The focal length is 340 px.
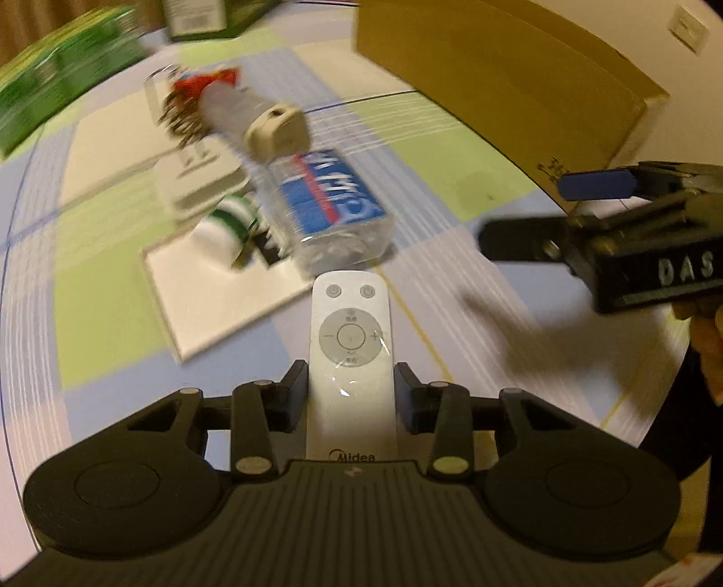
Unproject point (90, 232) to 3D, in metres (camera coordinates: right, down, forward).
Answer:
(-0.205, -0.042, 0.202)

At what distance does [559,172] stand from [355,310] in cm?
21.9

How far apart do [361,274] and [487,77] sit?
224 millimetres

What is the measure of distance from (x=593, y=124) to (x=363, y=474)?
27.0 cm

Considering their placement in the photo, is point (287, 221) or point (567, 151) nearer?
point (287, 221)

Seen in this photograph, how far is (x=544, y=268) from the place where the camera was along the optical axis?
220 mm

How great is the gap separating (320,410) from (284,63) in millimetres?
387

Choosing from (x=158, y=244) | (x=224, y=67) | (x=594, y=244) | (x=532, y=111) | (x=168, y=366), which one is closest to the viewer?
(x=594, y=244)

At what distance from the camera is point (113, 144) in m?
0.252

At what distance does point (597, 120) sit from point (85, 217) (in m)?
0.409

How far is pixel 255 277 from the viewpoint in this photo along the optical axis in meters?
0.194

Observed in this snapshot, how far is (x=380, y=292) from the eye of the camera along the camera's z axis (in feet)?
0.556

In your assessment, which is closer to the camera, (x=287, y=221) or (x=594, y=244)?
(x=594, y=244)

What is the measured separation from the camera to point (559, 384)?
0.581 ft

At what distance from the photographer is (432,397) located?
100mm

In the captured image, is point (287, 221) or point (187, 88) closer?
point (287, 221)

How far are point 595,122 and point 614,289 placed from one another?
19.1 cm

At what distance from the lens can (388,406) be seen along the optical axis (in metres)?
0.138

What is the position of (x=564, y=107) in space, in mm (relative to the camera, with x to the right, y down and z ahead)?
(165, -140, 197)

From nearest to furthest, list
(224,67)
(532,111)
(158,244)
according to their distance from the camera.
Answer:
(158,244)
(532,111)
(224,67)

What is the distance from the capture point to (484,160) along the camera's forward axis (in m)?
0.274

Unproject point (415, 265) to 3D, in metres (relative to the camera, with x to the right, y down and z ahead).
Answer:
(0.039, -0.013, 0.210)

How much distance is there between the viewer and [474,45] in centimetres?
22.9
